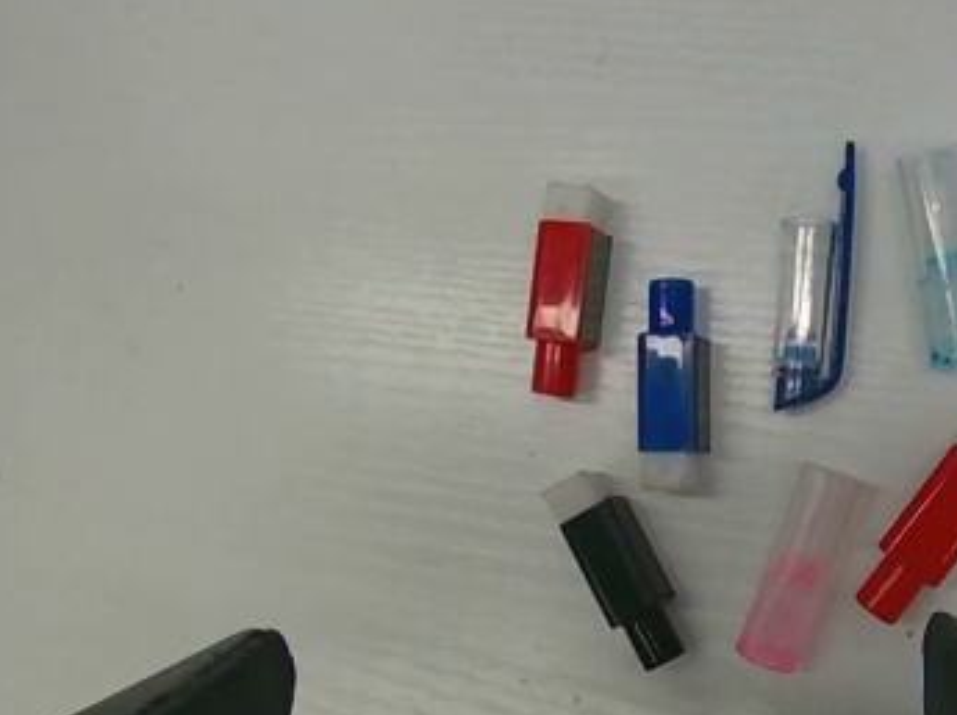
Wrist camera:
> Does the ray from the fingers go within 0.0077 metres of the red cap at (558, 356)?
No
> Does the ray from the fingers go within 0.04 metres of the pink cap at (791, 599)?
No
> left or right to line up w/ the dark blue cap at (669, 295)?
Right
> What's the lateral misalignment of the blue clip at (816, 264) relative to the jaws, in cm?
3.8 centimetres to the right
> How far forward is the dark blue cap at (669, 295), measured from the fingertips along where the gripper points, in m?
0.081 metres
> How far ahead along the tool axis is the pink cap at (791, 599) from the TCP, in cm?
3.5 centimetres
